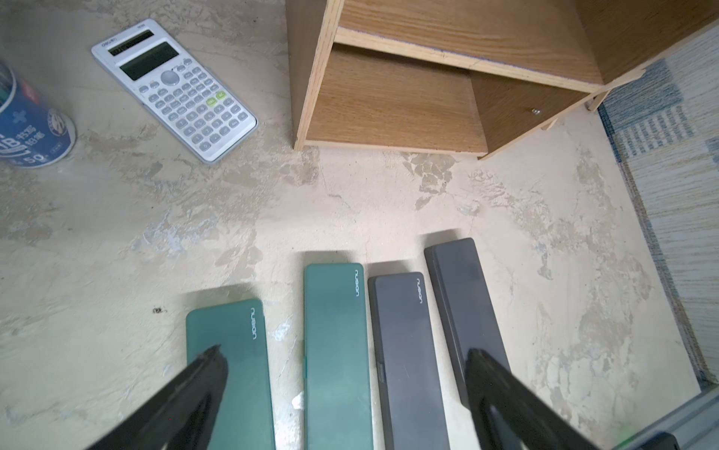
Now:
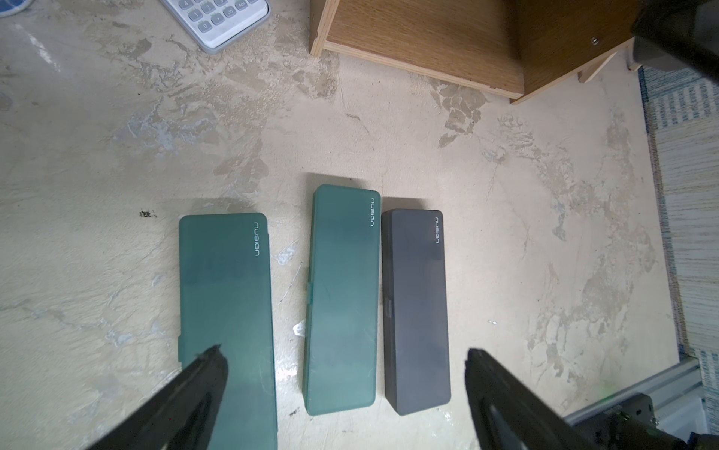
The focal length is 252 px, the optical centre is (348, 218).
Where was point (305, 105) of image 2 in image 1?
[292, 193]
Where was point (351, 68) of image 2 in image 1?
[329, 154]
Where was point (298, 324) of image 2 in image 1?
[296, 397]
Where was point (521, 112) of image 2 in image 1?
[490, 165]
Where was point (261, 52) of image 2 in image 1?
[253, 155]
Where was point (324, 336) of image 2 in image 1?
[320, 408]
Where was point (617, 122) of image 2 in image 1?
[586, 158]
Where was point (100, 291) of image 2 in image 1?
[118, 387]
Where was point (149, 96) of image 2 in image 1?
[160, 207]
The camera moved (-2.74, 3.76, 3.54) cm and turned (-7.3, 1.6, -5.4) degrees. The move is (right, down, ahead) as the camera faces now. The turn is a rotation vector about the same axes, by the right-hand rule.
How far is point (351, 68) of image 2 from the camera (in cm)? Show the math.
Match in image 1: (329, 154)
Lens distortion: small, but non-square pixels can throw off triangulation
Depth by eye ≈ 29.1 cm
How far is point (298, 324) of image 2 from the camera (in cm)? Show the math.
Match in image 1: (296, 397)
Lens distortion: small, but non-square pixels can throw off triangulation
Depth by eye ≈ 24.6 cm
